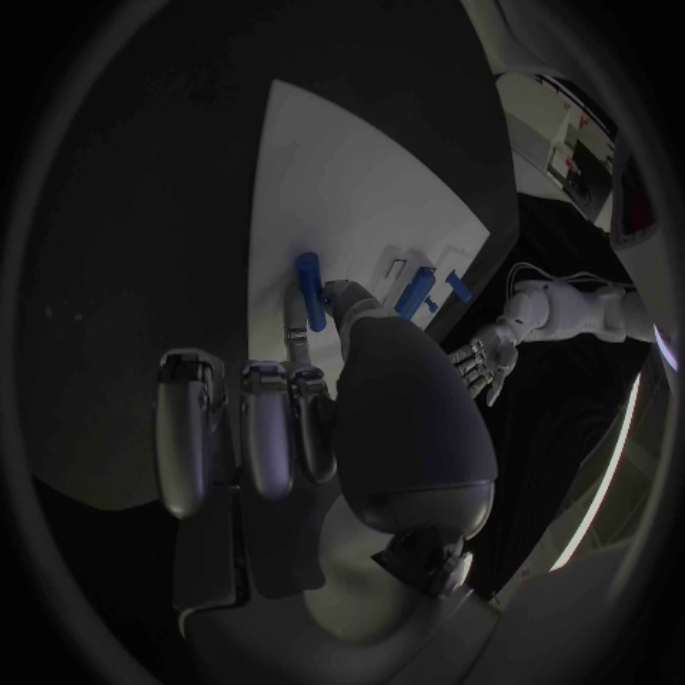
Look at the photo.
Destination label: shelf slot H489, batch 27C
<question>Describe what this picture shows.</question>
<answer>A dim fisheye view from a robot's wrist shows its metallic fingers at a blue cylindrical object over a white surface, with other blue items and a second robotic hand nearby.</answer>
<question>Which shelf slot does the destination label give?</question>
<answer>Slot H489</answer>
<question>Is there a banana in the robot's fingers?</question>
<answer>No, there isn't.</answer>
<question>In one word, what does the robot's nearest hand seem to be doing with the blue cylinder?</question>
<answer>Grasping</answer>
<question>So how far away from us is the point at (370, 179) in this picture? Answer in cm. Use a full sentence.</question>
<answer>The point at (370, 179) is at a depth of 9.9 cm.</answer>
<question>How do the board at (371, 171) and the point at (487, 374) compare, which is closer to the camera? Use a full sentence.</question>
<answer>Of the board at (371, 171) and the point at (487, 374), the one in front from the camera's view is the board at (371, 171).</answer>
